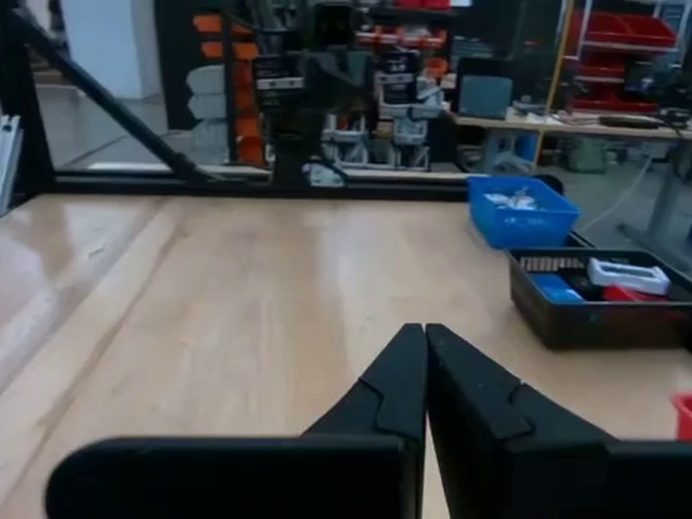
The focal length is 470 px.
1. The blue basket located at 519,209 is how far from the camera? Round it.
Somewhere near 57cm.
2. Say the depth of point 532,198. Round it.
67cm from the camera.
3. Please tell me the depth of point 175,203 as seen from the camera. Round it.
That's 70cm.
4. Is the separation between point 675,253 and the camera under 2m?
no
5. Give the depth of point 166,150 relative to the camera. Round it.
The camera is 70cm from point 166,150.
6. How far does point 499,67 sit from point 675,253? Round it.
Best guess: 167cm.
